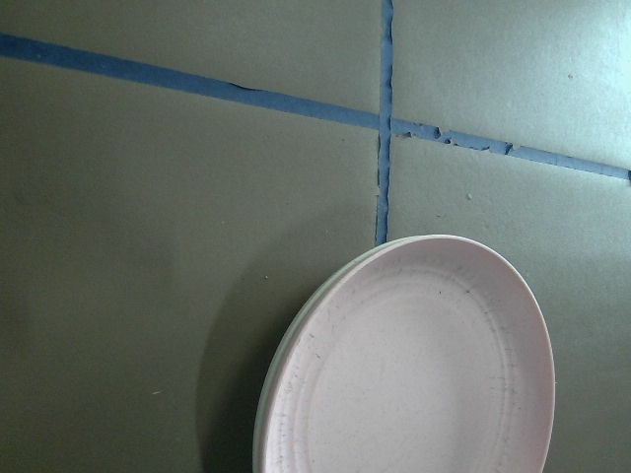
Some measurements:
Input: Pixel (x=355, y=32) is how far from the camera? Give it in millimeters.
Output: 289 millimeters.
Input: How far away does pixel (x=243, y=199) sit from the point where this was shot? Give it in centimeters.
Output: 25.3 centimeters.
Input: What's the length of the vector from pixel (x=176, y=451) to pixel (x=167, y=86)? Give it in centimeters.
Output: 18.7 centimeters.
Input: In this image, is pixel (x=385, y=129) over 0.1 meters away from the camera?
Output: Yes.
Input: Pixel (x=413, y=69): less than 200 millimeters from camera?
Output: No.
